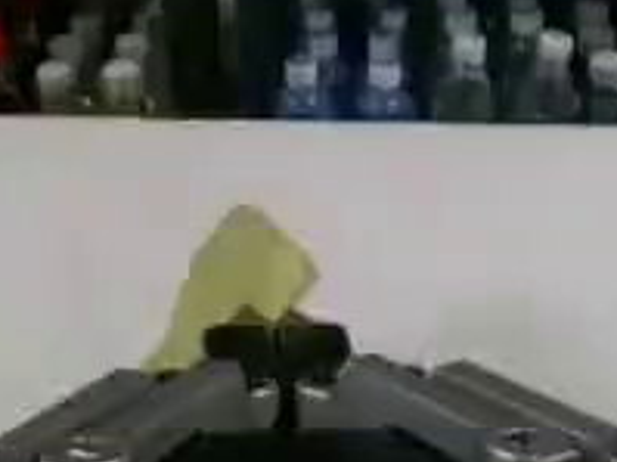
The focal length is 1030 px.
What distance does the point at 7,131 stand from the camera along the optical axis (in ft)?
1.553

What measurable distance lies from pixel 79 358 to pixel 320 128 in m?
0.175

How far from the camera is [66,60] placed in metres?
1.057

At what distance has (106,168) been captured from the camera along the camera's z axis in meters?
0.444

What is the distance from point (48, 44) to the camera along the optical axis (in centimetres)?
108.6

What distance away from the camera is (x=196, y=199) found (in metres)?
0.420

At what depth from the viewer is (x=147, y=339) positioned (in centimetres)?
34.8

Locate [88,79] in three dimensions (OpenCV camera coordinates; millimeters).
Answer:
(-233, -160, 1059)

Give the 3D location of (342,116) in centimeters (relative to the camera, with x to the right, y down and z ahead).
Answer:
(3.2, -11.5, 102.2)

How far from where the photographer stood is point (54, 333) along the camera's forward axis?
0.352 metres

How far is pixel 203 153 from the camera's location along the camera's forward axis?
45.2 centimetres

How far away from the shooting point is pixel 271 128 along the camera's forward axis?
470 mm

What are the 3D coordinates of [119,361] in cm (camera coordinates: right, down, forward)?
(-6.2, 4.2, 33.9)
